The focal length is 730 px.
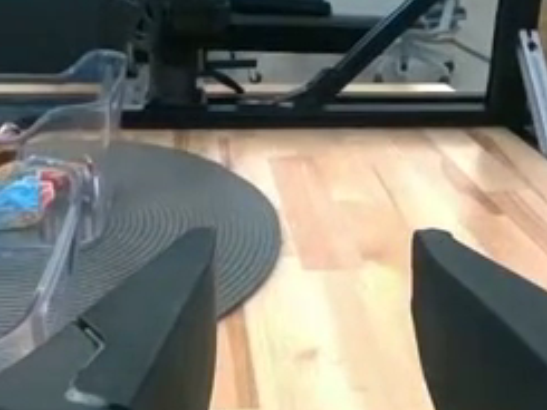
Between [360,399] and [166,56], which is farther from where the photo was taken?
[166,56]

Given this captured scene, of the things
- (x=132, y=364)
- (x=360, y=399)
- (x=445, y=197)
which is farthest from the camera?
(x=445, y=197)

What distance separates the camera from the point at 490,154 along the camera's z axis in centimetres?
64.7

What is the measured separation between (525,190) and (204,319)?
0.529 metres

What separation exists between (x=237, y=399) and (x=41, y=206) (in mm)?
208

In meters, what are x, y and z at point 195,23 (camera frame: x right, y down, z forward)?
(-0.076, -0.177, 0.687)

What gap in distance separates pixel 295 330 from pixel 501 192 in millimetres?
251

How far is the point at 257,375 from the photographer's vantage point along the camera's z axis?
361 mm

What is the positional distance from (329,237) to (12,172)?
0.735 feet

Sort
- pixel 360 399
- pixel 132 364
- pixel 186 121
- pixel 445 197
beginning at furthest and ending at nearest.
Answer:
pixel 186 121 → pixel 445 197 → pixel 360 399 → pixel 132 364

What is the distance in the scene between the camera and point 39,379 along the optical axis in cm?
6.3

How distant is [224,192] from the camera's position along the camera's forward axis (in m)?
0.538

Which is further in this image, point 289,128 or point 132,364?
point 289,128

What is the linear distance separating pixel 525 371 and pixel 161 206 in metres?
0.454

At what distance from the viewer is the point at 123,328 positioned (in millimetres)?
73

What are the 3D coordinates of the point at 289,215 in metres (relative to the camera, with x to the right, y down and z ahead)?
(0.010, 0.006, 0.518)

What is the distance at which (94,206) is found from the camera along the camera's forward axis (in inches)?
18.80

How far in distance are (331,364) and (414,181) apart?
9.73 inches

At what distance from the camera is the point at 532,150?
25.83 inches

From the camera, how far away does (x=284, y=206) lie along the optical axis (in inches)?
20.82

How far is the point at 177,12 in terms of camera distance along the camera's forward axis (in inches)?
26.44

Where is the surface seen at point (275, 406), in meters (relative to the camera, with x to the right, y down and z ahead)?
(0.001, 0.092, 0.342)

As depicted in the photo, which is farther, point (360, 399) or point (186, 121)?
point (186, 121)
